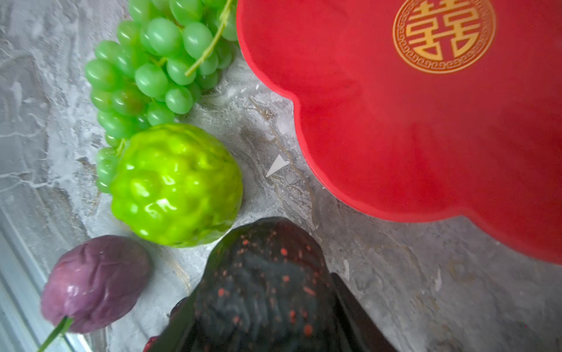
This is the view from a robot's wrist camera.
Q: For the spot at pixel x=121, y=322 and the spot at pixel x=41, y=85, whose distance to the camera is larger?
A: the spot at pixel x=41, y=85
Q: How much distance separates the camera from the spot at pixel x=155, y=48? Answer in cm.
A: 11.4 centimeters
Q: Tell which is farther away: the spot at pixel x=76, y=134 or the spot at pixel x=346, y=316.
A: the spot at pixel x=76, y=134
Q: Can you measure the spot at pixel x=186, y=287 to the spot at pixel x=76, y=134? Answer in cm.
A: 17.6 centimeters
